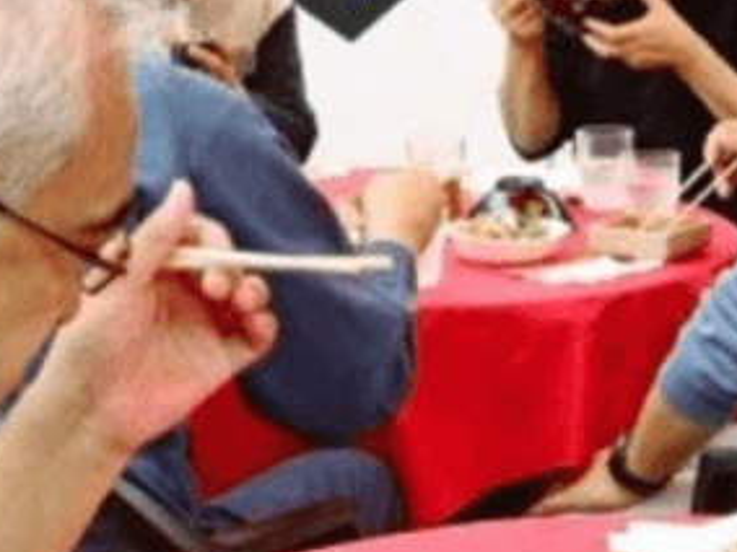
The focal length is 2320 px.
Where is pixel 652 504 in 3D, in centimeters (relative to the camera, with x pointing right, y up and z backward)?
(41, -33, -332)

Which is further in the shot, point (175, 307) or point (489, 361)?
point (489, 361)

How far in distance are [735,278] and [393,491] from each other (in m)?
0.55

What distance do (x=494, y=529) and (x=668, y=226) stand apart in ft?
5.17

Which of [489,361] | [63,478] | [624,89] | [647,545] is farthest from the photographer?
[624,89]

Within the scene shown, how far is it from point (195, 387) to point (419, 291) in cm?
156

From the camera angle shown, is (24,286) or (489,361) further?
(489,361)

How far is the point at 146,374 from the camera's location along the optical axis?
184cm

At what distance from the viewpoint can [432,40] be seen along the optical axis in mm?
6763

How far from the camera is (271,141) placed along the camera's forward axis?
107 inches

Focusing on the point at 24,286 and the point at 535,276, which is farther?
the point at 535,276

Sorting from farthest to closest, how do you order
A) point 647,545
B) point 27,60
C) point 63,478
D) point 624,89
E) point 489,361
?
1. point 624,89
2. point 489,361
3. point 647,545
4. point 63,478
5. point 27,60

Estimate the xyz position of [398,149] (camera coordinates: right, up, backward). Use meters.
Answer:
(0.09, 0.37, -6.76)

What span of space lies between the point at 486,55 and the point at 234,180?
412 centimetres

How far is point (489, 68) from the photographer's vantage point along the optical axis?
6745 mm

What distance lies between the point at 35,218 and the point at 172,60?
1.50 metres

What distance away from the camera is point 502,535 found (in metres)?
2.26

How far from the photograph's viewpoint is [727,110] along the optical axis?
4.38 meters

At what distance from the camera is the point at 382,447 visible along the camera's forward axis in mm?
3414

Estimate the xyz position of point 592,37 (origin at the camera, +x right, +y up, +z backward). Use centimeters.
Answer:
(42, 45, -440)

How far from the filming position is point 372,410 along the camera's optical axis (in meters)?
2.93

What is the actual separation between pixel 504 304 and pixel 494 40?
131 inches

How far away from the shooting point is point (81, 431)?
1781 millimetres
